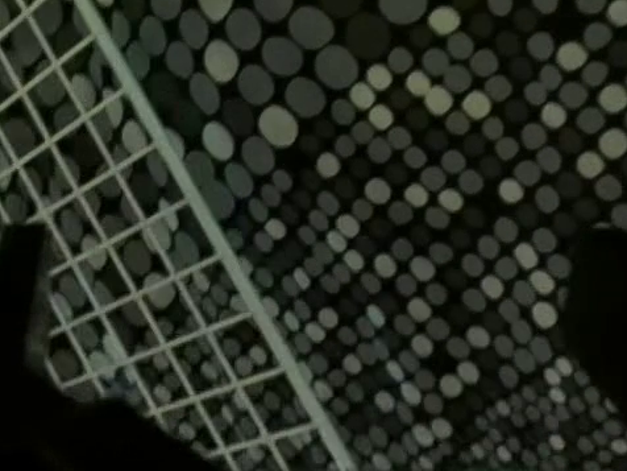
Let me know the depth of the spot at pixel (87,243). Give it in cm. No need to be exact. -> 64 cm
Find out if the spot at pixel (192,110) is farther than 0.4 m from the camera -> Yes
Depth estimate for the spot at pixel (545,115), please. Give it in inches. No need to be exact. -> 19 in
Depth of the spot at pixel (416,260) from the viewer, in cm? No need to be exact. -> 54 cm
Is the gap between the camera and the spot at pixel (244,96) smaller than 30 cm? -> No
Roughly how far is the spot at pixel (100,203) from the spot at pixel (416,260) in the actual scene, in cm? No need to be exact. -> 21 cm
